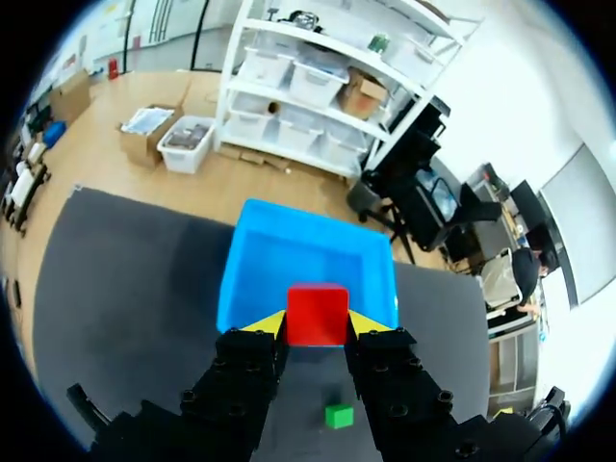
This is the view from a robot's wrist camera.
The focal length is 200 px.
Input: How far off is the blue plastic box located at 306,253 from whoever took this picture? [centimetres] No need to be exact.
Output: around 33 cm
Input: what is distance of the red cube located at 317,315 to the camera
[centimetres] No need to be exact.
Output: around 11 cm
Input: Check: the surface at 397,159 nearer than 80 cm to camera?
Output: no
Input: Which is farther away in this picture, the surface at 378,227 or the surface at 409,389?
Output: the surface at 378,227
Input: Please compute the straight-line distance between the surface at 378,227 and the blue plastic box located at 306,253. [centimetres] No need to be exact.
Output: around 129 cm
